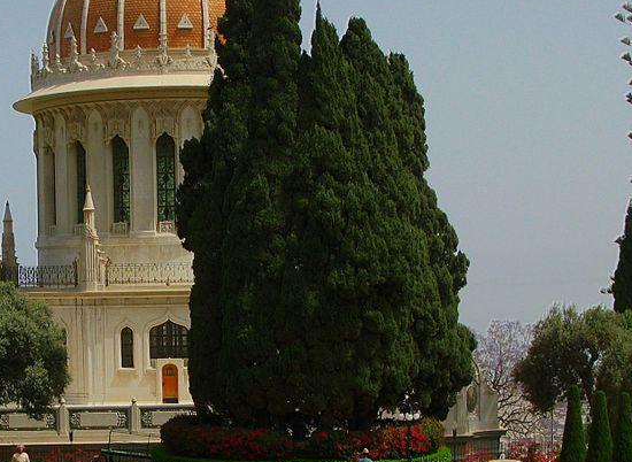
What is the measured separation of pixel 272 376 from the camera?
1274 inches

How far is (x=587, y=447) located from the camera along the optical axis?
31017mm

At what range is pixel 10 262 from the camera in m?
58.5

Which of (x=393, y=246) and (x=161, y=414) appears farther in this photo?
(x=161, y=414)

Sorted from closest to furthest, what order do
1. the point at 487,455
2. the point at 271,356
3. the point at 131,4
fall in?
the point at 271,356
the point at 487,455
the point at 131,4

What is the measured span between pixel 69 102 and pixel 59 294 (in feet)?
25.0

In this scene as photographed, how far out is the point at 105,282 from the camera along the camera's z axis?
53034 mm

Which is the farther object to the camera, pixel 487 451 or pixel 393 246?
pixel 487 451

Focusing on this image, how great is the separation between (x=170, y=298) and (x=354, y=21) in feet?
58.3

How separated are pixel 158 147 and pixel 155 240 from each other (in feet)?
10.6

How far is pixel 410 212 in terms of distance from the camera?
35.3 meters

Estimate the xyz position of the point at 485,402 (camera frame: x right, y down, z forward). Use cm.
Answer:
(433, 441, 4179)

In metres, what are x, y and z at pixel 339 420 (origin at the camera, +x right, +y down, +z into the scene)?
(0.48, 3.86, 33.01)

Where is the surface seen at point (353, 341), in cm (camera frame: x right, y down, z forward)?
(74, 222, 3247)

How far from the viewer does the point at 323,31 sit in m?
33.8

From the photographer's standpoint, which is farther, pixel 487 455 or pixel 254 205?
pixel 487 455

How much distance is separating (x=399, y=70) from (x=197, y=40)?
18653 millimetres

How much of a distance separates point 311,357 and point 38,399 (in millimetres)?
10926

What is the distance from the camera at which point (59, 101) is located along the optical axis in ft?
184

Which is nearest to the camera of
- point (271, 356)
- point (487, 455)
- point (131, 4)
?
point (271, 356)

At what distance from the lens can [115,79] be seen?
55144mm

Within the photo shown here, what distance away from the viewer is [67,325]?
52.2 metres

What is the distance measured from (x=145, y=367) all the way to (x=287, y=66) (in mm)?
19961
